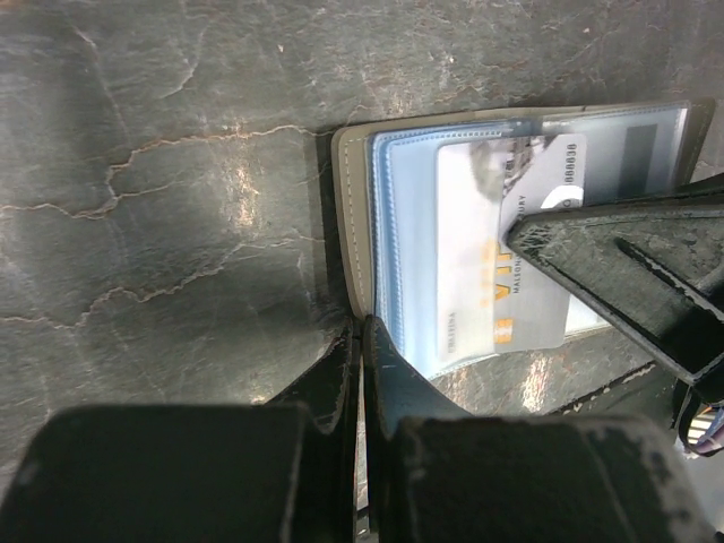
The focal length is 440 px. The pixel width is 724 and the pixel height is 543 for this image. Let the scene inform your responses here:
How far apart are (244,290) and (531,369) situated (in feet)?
0.545

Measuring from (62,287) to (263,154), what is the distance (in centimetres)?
5.9

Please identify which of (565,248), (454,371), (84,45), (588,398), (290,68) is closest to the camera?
(84,45)

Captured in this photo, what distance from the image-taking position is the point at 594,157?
0.161 meters

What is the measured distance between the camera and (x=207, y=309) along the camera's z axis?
0.126m

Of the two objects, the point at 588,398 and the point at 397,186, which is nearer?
the point at 397,186

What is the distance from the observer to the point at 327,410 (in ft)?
0.252

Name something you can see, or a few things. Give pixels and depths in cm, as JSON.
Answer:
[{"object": "card holder", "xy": [353, 226], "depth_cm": 13.6}]

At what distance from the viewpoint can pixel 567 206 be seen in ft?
0.527

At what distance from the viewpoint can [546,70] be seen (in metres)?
0.167

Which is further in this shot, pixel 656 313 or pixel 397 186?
pixel 656 313

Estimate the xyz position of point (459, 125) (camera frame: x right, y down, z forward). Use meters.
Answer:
(0.029, -0.048, 0.143)

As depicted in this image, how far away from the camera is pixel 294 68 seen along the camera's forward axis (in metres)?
0.117

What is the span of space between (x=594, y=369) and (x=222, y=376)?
23.4cm

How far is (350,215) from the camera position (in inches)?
5.32

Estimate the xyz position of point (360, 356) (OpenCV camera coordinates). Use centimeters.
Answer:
(-0.2, 2.1, 11.2)

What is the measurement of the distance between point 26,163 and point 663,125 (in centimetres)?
19.8

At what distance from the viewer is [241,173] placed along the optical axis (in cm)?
11.9
